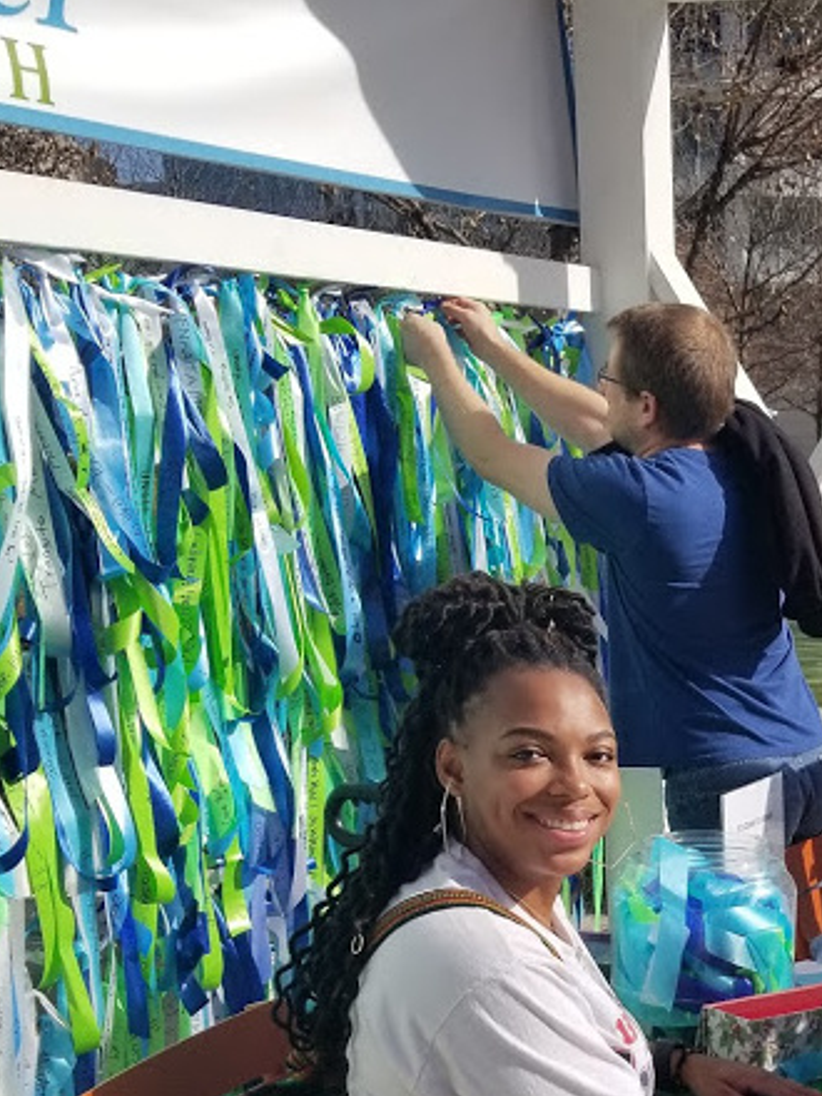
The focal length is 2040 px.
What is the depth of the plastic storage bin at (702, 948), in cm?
299.4
